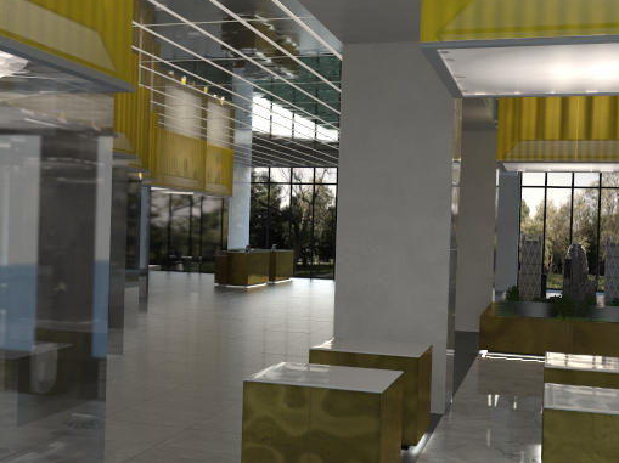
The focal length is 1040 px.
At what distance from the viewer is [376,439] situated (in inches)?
380

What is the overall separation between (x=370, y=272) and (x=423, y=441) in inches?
124

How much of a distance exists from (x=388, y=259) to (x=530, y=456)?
12.6 feet

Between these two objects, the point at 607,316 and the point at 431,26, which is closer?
the point at 431,26

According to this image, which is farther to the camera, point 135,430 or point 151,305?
point 151,305

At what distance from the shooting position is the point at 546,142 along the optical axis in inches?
907

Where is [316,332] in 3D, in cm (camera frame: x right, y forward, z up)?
(12, 2674, -255)

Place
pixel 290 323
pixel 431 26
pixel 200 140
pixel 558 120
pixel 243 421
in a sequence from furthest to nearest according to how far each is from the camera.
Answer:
pixel 200 140, pixel 290 323, pixel 558 120, pixel 243 421, pixel 431 26

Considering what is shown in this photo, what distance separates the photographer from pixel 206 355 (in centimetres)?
2078

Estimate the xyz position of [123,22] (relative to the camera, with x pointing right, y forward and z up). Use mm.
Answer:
(-1727, 9619, 1966)

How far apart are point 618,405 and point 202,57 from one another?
42.3 ft

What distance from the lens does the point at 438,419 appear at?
15.1 metres

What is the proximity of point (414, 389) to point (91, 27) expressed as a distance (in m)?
5.99

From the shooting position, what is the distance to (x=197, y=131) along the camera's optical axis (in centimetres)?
3644

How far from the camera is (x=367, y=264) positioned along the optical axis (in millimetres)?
15800

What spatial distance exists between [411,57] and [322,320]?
614 inches

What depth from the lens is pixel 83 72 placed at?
28.5 ft

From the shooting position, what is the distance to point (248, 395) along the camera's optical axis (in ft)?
32.5

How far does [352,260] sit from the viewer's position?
1585 centimetres

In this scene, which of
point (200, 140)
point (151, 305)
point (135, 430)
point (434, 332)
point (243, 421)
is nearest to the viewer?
point (243, 421)

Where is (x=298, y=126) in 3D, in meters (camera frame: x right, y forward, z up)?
(-0.41, 34.27, 3.38)

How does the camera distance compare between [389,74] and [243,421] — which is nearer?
[243,421]

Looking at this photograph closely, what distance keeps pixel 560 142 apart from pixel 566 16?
1453 cm
